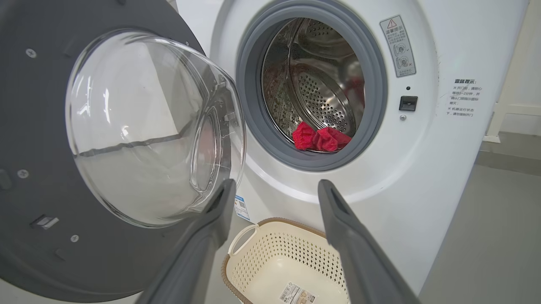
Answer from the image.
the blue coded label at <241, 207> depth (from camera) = 75.3 cm
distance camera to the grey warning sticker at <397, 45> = 28.3 cm
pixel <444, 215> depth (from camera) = 33.5 cm
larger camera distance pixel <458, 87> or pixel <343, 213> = Pixel <458, 87>
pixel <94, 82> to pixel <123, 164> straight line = 8.7 cm
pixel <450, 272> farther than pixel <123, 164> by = 30.7 cm
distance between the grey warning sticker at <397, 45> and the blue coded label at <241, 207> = 63.1 cm
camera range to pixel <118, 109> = 21.9 cm
